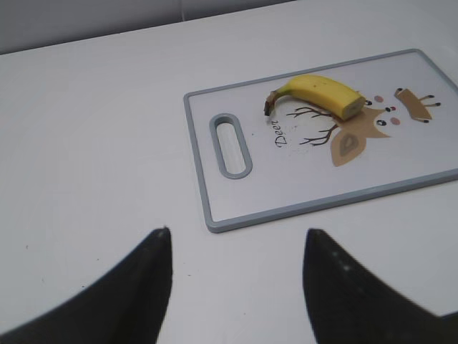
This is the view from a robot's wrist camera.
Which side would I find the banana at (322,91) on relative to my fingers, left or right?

Right, I think.

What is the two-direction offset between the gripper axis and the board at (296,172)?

Move the gripper 7.3 centimeters to the right and 8.4 centimeters down.

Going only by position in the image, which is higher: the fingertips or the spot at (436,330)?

The fingertips are higher in the image.

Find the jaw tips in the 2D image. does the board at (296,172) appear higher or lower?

In the 2D image, the board at (296,172) appears higher than the jaw tips.

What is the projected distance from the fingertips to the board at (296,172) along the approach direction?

Approx. 27.7 centimeters.

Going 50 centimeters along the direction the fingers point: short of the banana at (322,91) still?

no

